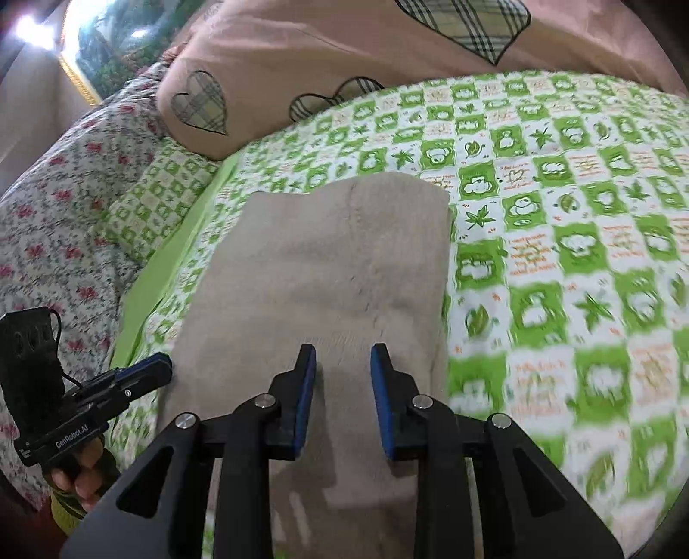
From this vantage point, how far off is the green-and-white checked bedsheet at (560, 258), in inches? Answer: 5.4 inches or so.
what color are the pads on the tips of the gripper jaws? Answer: The pads on the jaw tips are blue.
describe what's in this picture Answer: A black gripper with blue-tipped jaws is held over a folded beige cloth lying on a green and white patterned bedsheet, with a floral fabric and a pink fabric with heart patches behind it.
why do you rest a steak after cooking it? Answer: So it keeps more of its juices
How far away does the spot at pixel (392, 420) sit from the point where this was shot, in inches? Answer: Close to 3.0 inches.
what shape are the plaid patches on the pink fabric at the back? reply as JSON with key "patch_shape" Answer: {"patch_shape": "heart"}
